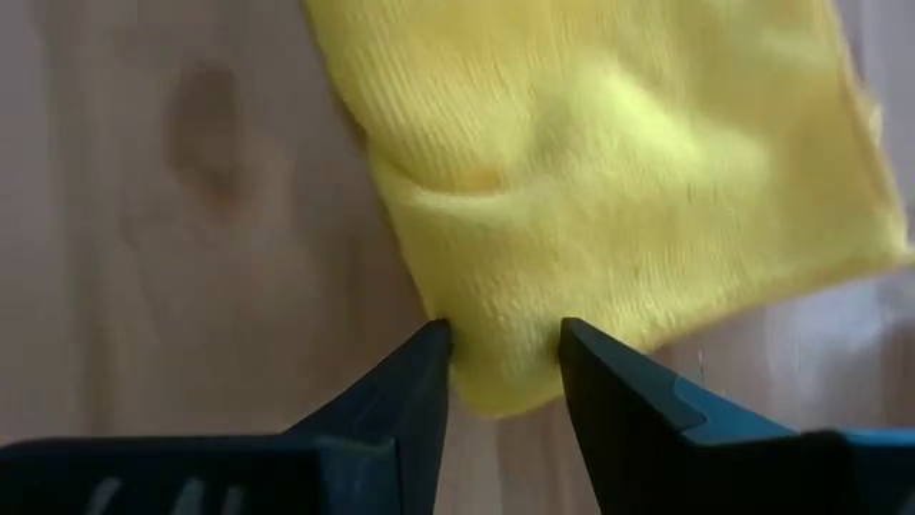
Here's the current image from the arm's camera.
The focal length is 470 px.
1. If I'm the end effector, what's the offset to the yellow towel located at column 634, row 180 from my fingertips? No need to be exact.
Right 3 cm, up 3 cm and forward 2 cm.
